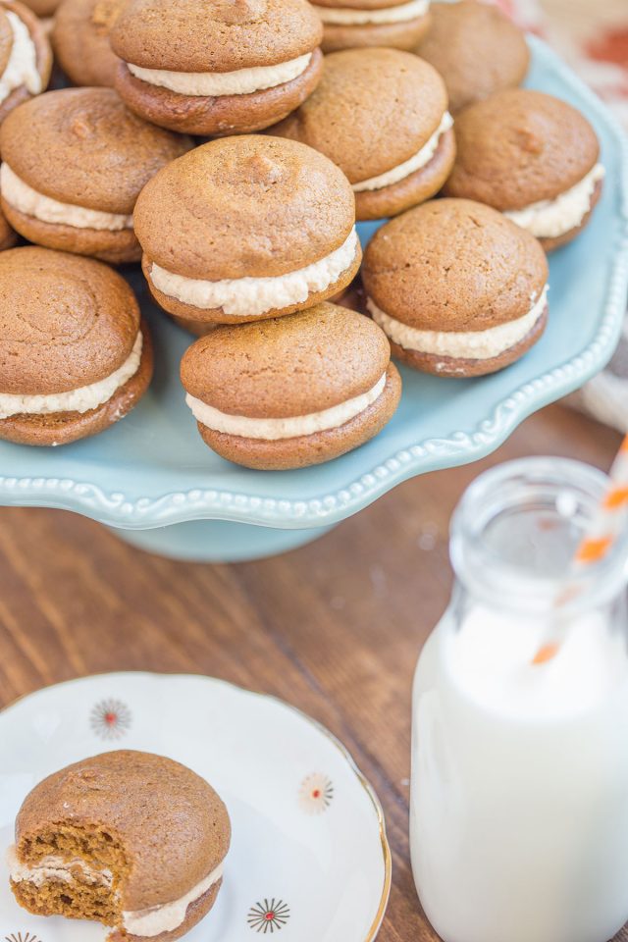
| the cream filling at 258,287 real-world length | 5.6 centimetres |
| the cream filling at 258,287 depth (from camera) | 47.5 centimetres |
